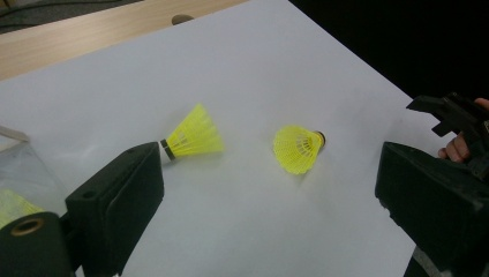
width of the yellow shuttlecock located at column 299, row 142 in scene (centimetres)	6
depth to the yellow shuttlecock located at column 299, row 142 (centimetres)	35
